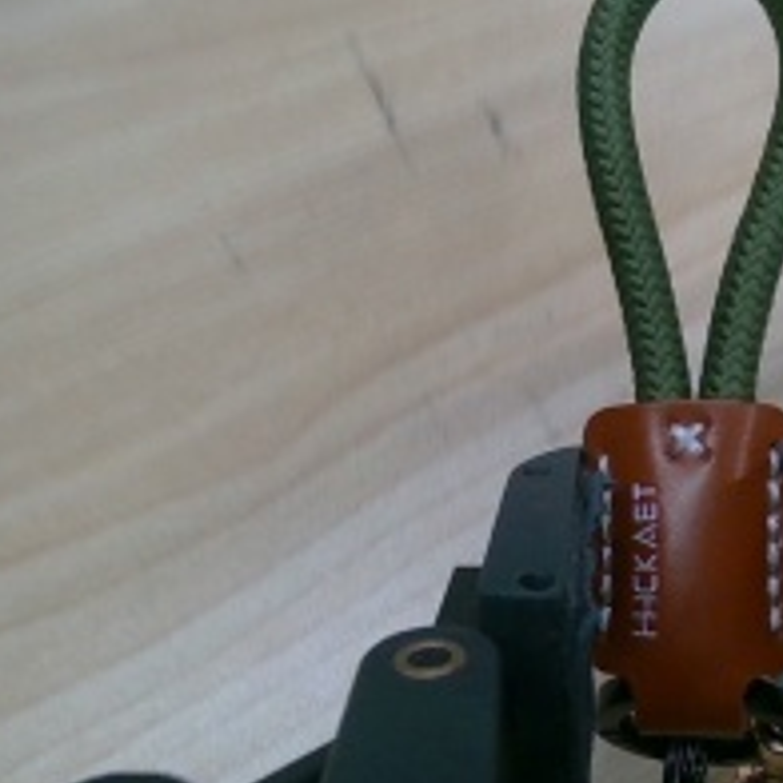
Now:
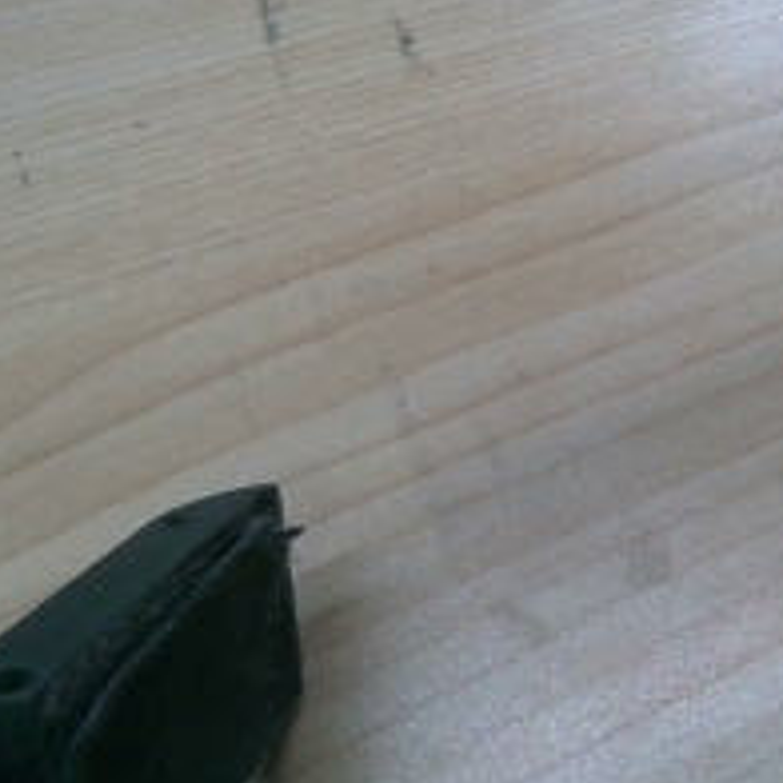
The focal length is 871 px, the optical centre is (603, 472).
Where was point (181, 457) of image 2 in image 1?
[406, 466]
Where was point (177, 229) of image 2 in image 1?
[361, 294]
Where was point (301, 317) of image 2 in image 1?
[465, 358]
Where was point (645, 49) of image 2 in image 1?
[677, 119]
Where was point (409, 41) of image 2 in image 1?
[498, 120]
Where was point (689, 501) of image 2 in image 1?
hidden
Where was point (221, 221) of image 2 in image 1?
[391, 286]
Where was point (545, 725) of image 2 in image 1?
hidden
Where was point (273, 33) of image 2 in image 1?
[392, 117]
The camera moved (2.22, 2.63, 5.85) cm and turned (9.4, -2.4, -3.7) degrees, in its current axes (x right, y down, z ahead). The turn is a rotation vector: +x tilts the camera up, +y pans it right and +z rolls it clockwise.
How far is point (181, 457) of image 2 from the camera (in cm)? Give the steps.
Match in image 1: (406, 466)
Lens distortion: small
With the camera's turn undone = (406, 466) rotated by (-9.4, 2.4, 3.7) degrees = (438, 598)
Parallax in x = 438 - 181 = 257 px
Pixels from centre = 438 - 603 = -165 px
Depth = (focal length * move right - pixels from centre * move ahead) / parallax = (871 * 2.22 - (-165) * 5.85) / 257 = (1933.62 - (-965.25)) / 257 = 2898.87 / 257 = 11.3 cm
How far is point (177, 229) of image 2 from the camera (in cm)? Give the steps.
Match in image 1: (361, 294)
Lens distortion: small
With the camera's turn undone = (361, 294) rotated by (-9.4, 2.4, 3.7) degrees = (412, 427)
Parallax in x = 412 - 177 = 235 px
Pixels from centre = 412 - 603 = -191 px
Depth = (focal length * move right - pixels from centre * move ahead) / parallax = (871 * 2.22 - (-191) * 5.85) / 235 = (1933.62 - (-1117.35)) / 235 = 3050.97 / 235 = 13.0 cm
